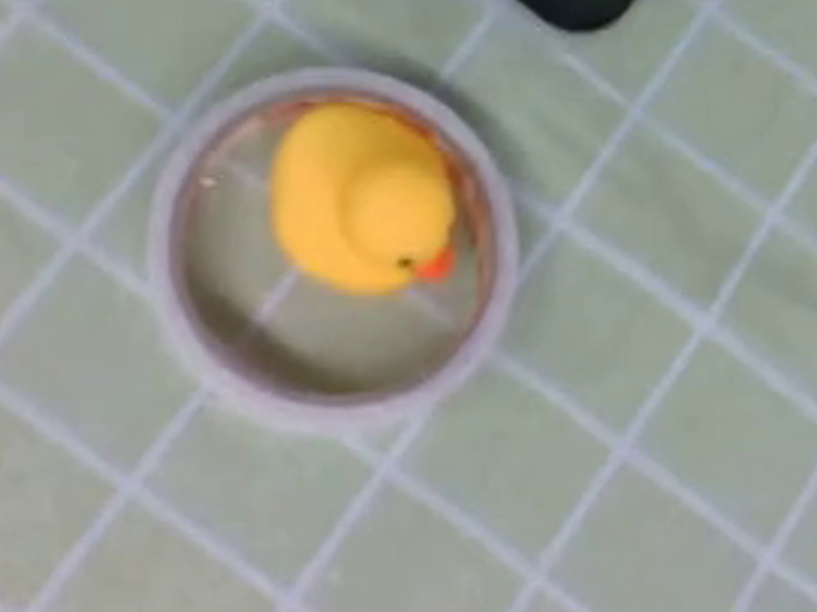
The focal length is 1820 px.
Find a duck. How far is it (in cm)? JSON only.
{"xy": [360, 182], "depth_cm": 44.0}
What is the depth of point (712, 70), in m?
0.51
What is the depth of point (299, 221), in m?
0.45
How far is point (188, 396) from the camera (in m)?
0.45
